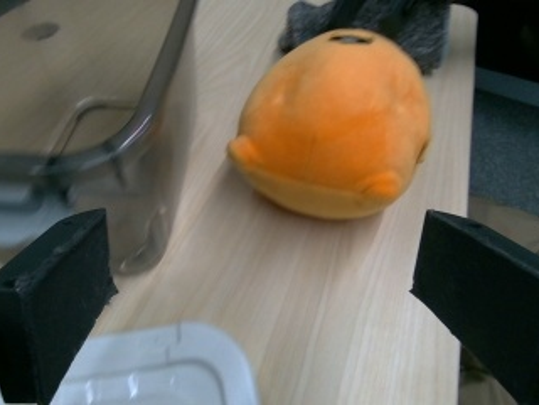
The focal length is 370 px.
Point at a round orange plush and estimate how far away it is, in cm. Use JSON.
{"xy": [337, 118], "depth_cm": 20.9}
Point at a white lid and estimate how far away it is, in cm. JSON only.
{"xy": [160, 372], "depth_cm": 20.6}
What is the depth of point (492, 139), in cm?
124.4
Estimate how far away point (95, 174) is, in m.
0.141
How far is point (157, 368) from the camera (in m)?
0.206
